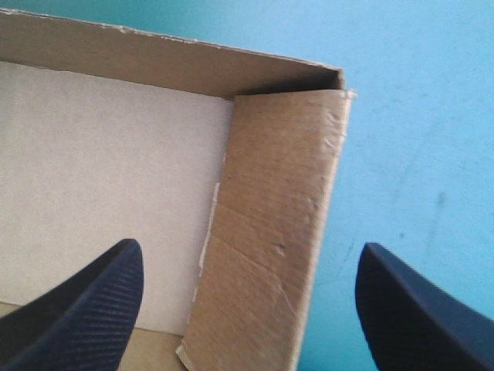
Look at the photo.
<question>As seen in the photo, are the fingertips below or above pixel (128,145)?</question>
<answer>below</answer>
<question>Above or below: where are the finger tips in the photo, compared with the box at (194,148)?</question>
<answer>below</answer>
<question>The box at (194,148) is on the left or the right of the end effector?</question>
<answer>left</answer>
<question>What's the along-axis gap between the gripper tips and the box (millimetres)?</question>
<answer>approx. 160 mm</answer>
